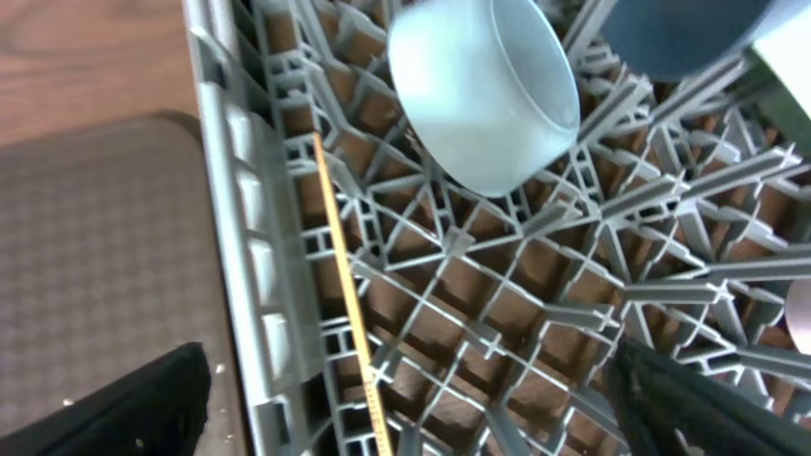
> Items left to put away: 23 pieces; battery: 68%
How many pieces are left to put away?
There are 23 pieces left to put away.
> How far left or right should I steer the arm to line up with the thin wooden stick seen at (x=349, y=304)? Give it in mm. Tell me briefly.
Roughly 34 mm left.
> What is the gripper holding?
Nothing, it looks empty.
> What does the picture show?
A close view down into a grey dish rack with a few pieces of tableware in it, on a wooden surface beside a dark mat.
